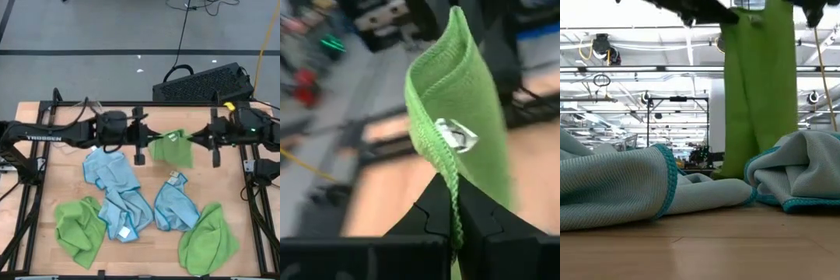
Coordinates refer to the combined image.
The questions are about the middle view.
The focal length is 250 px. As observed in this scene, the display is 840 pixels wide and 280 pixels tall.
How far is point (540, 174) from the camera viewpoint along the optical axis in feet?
1.41

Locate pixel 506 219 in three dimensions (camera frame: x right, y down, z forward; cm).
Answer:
(2.3, 2.1, 6.5)

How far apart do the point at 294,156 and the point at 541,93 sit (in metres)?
2.61

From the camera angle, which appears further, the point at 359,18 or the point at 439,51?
the point at 359,18

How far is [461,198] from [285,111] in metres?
4.23

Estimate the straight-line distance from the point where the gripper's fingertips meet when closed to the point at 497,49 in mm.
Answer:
399

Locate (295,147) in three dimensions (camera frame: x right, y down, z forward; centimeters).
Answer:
(-136.5, 8.2, 277.9)

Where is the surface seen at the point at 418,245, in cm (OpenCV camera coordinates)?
(0.0, 1.5, 3.5)

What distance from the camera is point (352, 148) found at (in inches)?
91.47

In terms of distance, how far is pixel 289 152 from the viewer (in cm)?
275.6

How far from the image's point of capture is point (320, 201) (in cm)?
103.4

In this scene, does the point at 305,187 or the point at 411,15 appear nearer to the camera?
the point at 411,15

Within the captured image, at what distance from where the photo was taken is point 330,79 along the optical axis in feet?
13.46

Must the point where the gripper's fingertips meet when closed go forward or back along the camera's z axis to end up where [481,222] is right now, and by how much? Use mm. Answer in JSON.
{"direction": "back", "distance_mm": 44}

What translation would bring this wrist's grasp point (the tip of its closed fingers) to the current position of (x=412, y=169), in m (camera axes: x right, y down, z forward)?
(-0.029, 0.047, 0.453)

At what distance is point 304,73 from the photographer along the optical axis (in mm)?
3494

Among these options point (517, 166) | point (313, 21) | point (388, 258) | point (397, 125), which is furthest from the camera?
point (313, 21)

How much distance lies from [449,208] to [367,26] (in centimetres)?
19.2

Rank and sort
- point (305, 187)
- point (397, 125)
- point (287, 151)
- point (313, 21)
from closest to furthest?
point (397, 125), point (305, 187), point (287, 151), point (313, 21)

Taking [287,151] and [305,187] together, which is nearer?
[305,187]

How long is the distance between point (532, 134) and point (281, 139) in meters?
3.23

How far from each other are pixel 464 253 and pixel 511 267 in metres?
0.03

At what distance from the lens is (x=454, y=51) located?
13.6 centimetres

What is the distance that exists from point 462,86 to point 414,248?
113 mm

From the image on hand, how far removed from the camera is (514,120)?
0.53 m

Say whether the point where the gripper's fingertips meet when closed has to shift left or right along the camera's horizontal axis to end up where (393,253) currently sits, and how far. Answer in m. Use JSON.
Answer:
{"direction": "left", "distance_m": 0.016}

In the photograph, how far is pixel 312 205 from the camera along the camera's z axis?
1.04 m
